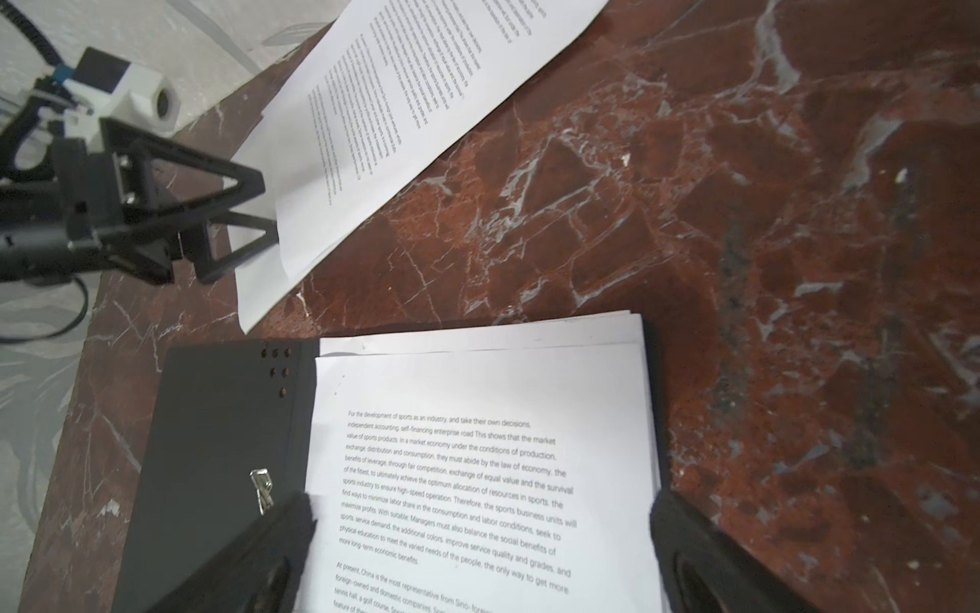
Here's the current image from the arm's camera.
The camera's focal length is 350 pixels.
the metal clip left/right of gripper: left
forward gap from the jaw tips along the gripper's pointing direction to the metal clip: 10.1 centimetres
